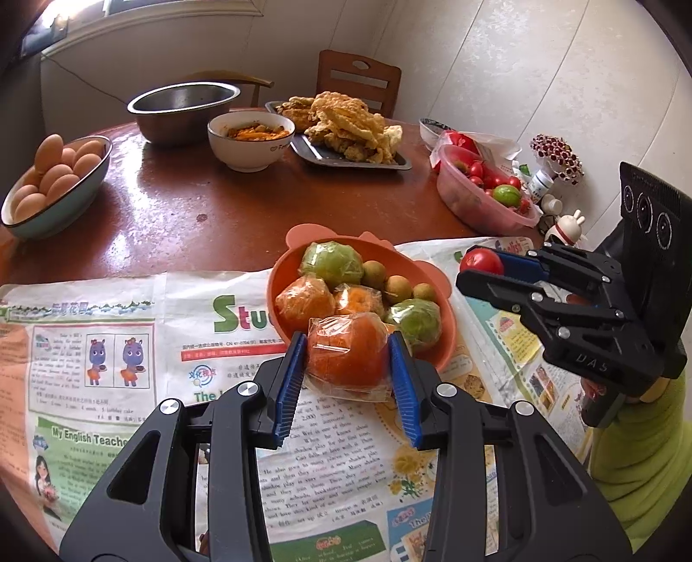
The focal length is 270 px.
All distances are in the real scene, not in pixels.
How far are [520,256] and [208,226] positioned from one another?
27.1 centimetres

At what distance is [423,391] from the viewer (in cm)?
8.0

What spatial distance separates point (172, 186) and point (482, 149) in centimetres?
53.7

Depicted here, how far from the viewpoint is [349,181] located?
14.21 inches

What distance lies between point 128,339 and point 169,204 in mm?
161

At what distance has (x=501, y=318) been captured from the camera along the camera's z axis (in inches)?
11.02

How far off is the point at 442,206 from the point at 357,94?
0.87 metres

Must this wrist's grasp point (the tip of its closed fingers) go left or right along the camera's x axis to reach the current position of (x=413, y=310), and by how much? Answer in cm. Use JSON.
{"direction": "right", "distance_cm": 5.0}

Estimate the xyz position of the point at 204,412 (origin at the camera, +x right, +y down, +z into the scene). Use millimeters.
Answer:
(-45, 43, 69)

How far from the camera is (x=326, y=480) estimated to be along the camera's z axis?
0.444 feet

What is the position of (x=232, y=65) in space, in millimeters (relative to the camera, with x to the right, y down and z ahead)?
(-455, -851, 752)

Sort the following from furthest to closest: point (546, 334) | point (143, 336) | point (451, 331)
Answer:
1. point (451, 331)
2. point (143, 336)
3. point (546, 334)

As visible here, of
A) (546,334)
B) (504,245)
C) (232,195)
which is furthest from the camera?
(504,245)

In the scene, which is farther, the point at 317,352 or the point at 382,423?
the point at 382,423

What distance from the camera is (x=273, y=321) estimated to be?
0.557ft

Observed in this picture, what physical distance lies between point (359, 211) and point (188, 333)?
23.7 centimetres

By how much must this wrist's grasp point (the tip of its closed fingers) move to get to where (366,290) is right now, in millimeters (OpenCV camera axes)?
(16, -24, 68)

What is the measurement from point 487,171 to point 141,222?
56.0cm

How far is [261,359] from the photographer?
17.5cm

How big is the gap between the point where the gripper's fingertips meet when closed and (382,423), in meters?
0.09

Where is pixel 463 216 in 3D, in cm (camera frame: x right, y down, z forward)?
(18.2, -9.3, 37.8)

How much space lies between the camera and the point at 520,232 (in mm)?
455

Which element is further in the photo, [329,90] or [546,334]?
[329,90]

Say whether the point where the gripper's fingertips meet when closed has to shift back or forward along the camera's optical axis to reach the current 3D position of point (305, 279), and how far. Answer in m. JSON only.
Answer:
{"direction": "forward", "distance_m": 0.051}

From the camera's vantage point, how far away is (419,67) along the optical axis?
877mm

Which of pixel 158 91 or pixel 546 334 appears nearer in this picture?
pixel 546 334

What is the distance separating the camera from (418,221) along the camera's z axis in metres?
0.35
